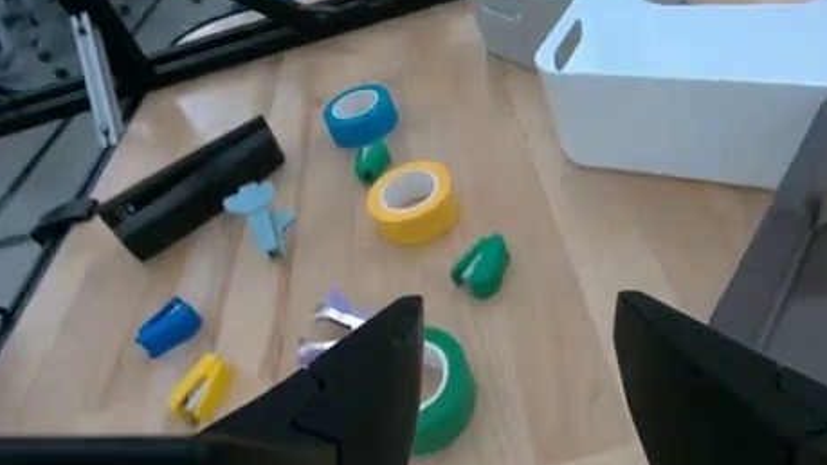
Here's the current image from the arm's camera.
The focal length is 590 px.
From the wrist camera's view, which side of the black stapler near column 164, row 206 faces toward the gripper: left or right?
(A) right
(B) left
A
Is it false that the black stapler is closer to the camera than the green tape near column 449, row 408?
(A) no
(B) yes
B
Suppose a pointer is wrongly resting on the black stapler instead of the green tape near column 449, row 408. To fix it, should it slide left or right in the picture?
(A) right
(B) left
A
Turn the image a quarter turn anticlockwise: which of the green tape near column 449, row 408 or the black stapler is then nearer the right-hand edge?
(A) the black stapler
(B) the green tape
B
